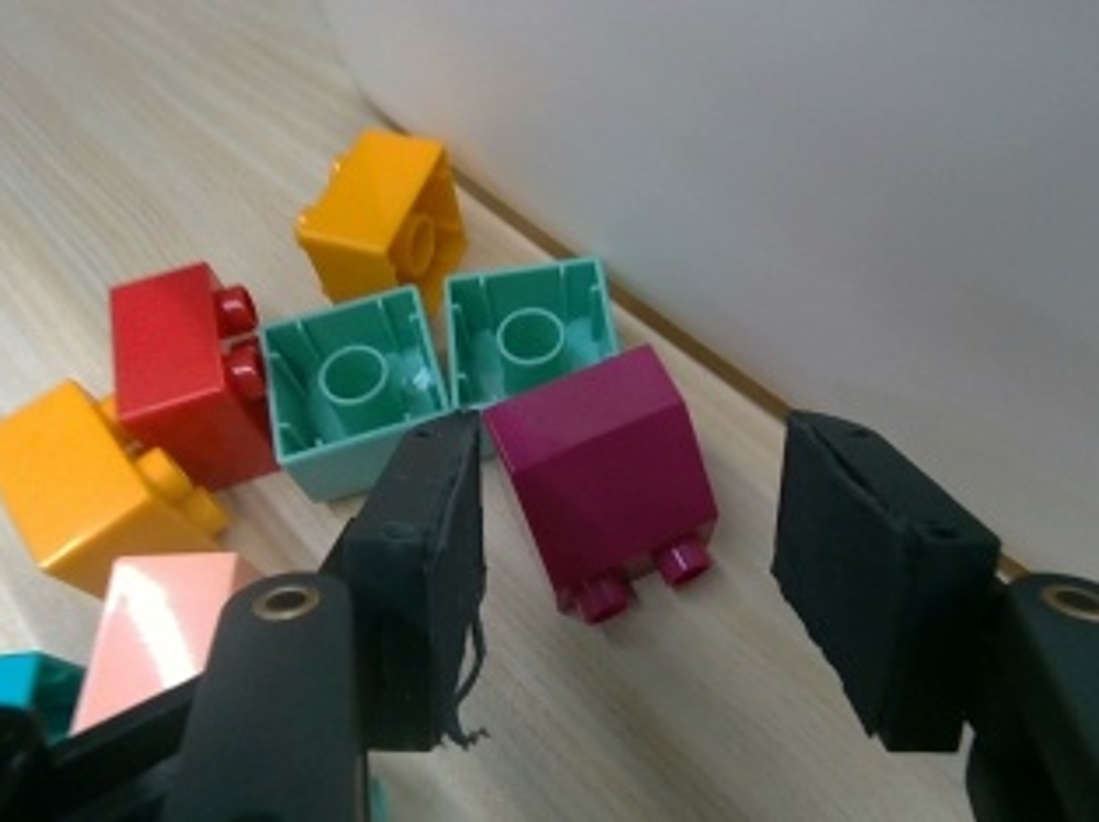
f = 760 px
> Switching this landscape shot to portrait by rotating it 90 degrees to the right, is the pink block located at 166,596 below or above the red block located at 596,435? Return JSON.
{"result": "above"}
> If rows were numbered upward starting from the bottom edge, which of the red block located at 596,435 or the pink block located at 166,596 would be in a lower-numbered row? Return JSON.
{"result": "the pink block"}
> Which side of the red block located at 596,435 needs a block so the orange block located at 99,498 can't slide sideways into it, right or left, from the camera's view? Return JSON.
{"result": "left"}
